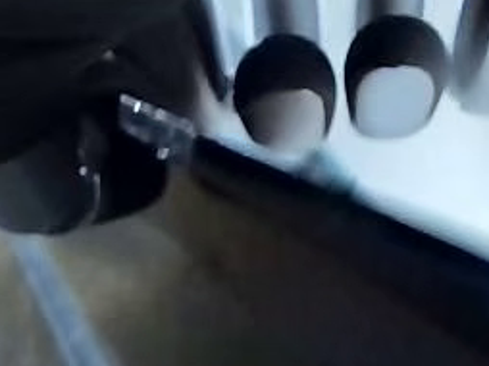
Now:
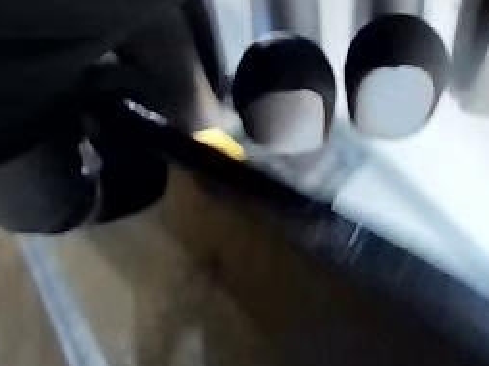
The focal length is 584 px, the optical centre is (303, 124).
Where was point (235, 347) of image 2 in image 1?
moved
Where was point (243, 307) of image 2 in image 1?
moved
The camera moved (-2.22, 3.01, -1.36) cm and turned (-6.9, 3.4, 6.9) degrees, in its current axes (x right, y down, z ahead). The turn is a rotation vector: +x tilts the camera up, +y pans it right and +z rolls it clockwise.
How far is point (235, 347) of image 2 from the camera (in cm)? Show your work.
Match in image 1: it moved, so can't triangulate
Estimated depth ≈ 11.6 cm
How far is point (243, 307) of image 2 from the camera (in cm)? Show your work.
Match in image 1: it moved, so can't triangulate
Estimated depth ≈ 11.6 cm
